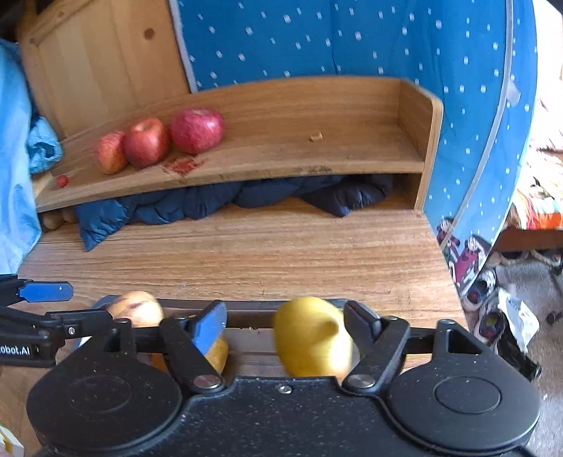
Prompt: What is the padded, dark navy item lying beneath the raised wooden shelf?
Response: A dark blue quilted fabric item

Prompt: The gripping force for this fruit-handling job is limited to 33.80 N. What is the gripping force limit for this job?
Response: The gripping force limit for this job is 33.80 N.

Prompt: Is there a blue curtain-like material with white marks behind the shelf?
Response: Yes, there is.

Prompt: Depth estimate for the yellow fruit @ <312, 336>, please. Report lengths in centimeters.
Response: 14.2 centimetres.

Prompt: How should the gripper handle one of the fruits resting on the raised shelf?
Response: It should grasp the fruit gently around its sides and lift it straight up to avoid bruising it or knocking its neighbours.

